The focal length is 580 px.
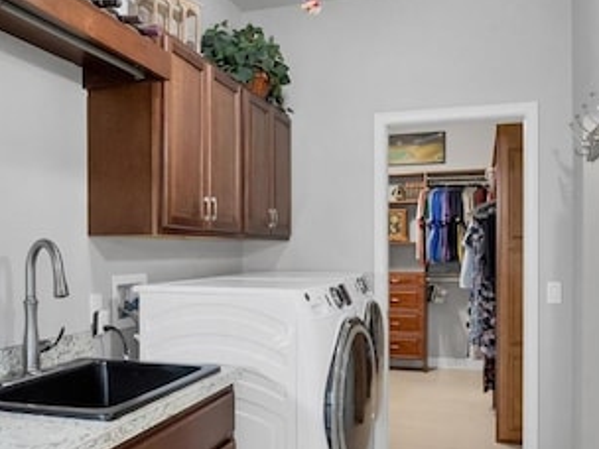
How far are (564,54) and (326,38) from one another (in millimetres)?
1340

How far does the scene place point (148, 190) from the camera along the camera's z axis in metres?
2.16

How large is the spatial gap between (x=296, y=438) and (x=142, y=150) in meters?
1.19

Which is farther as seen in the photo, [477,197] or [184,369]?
[477,197]

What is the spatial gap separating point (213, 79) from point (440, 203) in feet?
13.2

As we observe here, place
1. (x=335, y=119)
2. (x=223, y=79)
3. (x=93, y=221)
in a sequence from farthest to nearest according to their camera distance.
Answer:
(x=335, y=119), (x=223, y=79), (x=93, y=221)

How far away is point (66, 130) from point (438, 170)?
16.1ft

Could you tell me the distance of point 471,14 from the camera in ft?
11.1

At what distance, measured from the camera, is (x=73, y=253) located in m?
2.14

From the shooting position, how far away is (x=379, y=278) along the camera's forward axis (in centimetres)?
346

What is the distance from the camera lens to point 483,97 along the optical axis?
3.34 metres

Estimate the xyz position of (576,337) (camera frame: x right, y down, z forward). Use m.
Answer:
(1.42, 0.59, 3.02)

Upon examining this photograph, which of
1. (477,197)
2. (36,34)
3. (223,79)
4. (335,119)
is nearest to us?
(36,34)

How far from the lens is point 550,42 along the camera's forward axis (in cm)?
326

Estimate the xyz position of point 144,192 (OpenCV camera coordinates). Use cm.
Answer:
(-58, -12, 216)

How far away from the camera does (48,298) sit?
1.99 metres

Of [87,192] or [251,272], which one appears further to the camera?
[251,272]

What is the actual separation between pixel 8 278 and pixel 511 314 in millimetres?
3052

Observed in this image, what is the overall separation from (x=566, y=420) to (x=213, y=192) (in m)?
2.25

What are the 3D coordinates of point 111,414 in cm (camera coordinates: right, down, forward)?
(-45, 45, 134)

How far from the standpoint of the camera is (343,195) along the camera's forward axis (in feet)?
11.6

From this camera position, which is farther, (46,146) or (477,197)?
(477,197)

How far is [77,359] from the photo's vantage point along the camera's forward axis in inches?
81.2
